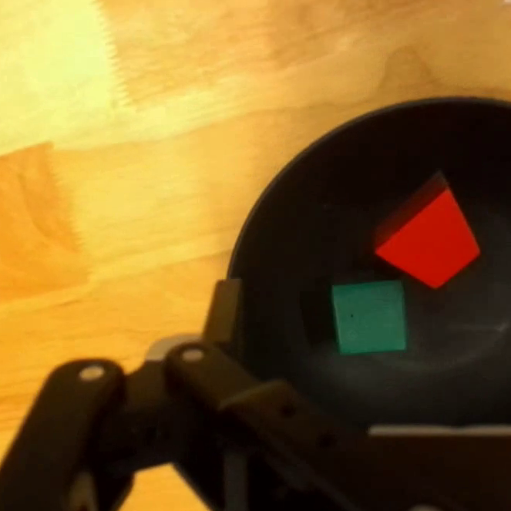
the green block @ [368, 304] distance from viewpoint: 10.7 in
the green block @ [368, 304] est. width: 1.3 in
